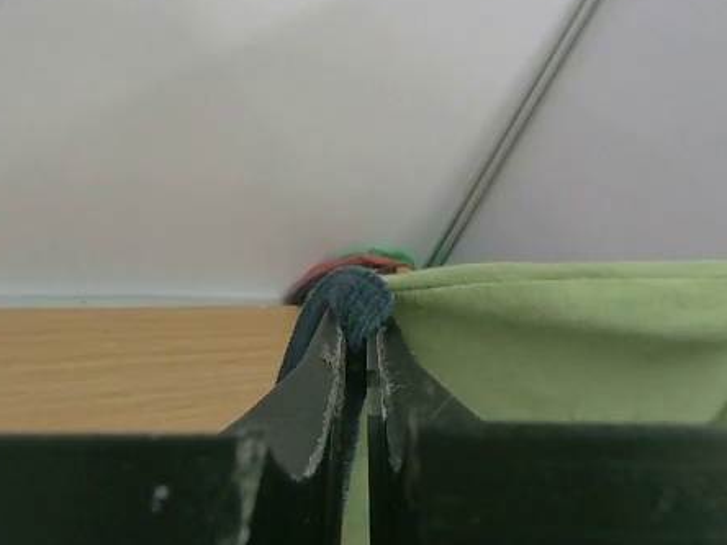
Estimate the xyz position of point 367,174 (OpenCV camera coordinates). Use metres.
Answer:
(0.007, -0.162, 1.049)

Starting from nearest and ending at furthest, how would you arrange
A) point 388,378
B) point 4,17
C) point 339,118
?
point 388,378 < point 4,17 < point 339,118

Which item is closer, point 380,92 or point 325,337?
point 325,337

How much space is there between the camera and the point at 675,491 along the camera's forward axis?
32 mm

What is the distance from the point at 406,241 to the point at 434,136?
0.737 feet

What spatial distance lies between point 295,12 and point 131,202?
0.333 metres

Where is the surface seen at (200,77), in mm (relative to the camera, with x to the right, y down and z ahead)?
(-205, -245, 800)

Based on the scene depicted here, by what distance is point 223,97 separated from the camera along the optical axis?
0.834m

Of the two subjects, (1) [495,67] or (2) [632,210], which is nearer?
(2) [632,210]

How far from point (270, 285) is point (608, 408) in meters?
0.903

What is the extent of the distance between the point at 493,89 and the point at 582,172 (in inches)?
7.94

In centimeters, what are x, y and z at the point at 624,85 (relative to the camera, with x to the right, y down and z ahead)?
(40.5, -28.9, 97.1)

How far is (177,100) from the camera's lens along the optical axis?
804 millimetres

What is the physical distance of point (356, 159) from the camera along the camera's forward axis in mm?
1018

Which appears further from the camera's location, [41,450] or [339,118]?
[339,118]

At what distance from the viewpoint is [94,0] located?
2.237ft

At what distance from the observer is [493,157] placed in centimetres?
115.2

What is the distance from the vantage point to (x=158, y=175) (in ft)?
2.824

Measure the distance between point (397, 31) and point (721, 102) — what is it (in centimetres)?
46.0

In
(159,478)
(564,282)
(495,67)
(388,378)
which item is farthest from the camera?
(495,67)

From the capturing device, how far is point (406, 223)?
117.6cm

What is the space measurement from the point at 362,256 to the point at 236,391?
1.139 ft

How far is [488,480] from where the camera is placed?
0.107ft
